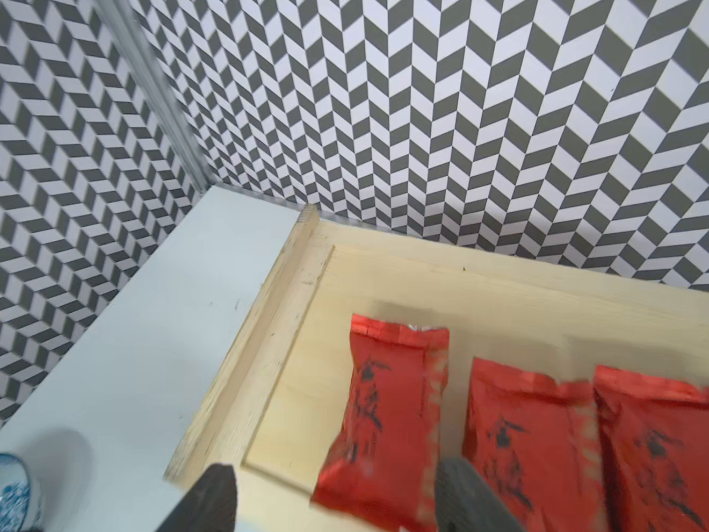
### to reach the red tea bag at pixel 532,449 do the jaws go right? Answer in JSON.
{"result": true}

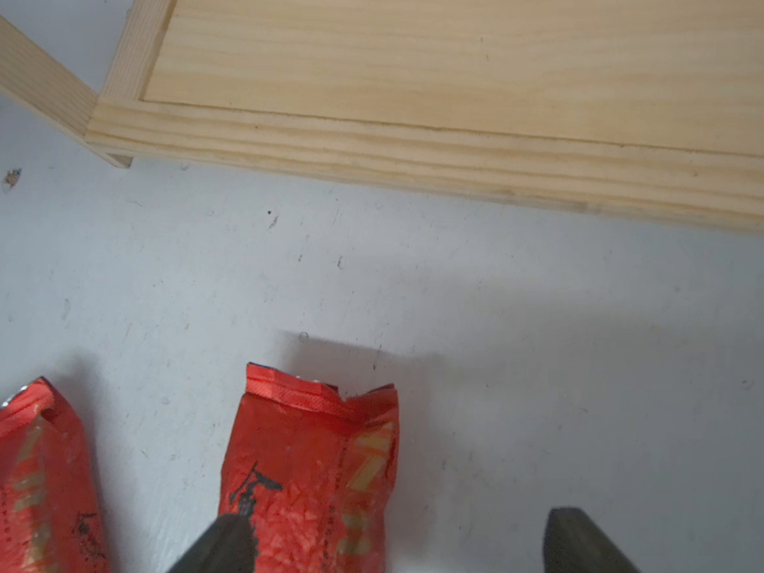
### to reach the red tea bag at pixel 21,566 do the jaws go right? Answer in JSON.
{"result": false}

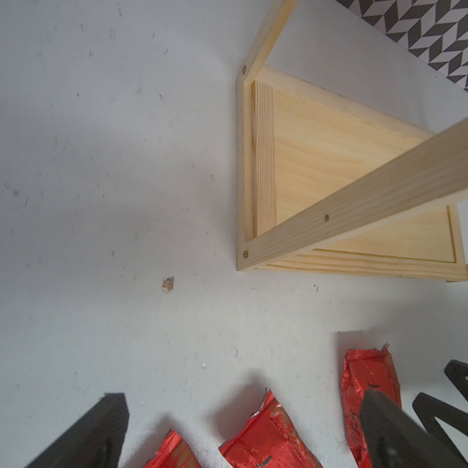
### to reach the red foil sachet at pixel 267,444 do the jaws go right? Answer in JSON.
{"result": true}

